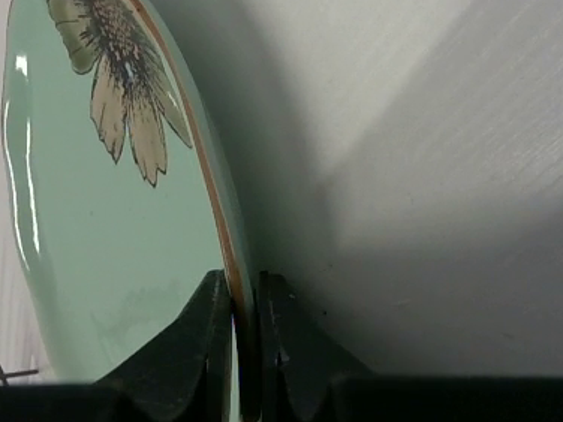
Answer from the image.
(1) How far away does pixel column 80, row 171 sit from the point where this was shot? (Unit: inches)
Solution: 9
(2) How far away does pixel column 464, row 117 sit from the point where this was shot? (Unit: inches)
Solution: 4
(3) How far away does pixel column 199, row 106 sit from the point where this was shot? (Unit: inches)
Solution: 6
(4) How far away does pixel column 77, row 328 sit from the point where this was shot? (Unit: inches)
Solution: 10
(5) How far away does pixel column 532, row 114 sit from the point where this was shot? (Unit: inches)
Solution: 4
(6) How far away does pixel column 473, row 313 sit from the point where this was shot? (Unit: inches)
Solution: 4
